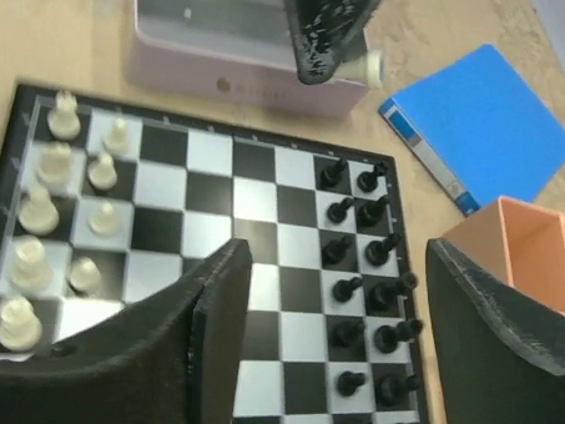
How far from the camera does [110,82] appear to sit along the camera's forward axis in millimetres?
401

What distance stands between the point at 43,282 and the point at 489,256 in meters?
0.281

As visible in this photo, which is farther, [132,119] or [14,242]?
[132,119]

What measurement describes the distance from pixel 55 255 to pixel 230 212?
0.356 ft

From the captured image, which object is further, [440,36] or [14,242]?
[440,36]

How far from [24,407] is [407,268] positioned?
378 millimetres

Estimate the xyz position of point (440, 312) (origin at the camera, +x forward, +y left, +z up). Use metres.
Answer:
(0.116, -0.035, -0.022)

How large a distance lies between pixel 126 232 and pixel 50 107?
0.096m

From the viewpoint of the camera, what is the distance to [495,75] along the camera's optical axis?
1.898 feet

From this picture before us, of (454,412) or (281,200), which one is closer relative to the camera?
(454,412)

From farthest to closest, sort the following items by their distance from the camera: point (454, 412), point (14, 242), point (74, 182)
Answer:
point (74, 182)
point (14, 242)
point (454, 412)

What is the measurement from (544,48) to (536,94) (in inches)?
3.91

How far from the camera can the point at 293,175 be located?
40.6cm

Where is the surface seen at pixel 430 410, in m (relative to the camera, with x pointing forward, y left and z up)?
(0.367, -0.102, -0.137)

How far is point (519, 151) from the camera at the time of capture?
1.745ft

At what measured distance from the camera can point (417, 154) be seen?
48.3cm

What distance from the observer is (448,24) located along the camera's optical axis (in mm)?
602

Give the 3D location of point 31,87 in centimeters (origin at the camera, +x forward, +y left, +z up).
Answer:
(35.9, 15.8, 7.9)

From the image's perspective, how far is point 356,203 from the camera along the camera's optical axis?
0.416 metres

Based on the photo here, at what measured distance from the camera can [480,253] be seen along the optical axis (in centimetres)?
38.2

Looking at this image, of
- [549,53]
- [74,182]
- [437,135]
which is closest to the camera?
[74,182]

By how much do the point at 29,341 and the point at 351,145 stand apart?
0.281 m

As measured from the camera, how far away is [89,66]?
400 mm
